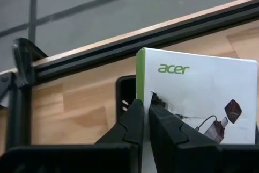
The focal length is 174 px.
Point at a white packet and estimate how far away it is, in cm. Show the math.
Pixel: (203, 98)
Edge pixels: (136, 90), (256, 104)
Size in pixels = sqrt((256 - 136)**2 + (104 - 90)**2) = 121 px
True size ~ 8.3 cm
Depth = focal length * true size / size in pixels = 174 * 8.3 / 121 = 11.9 cm
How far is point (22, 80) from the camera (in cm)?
27.8
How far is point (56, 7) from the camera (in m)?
1.857
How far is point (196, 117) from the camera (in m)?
0.108
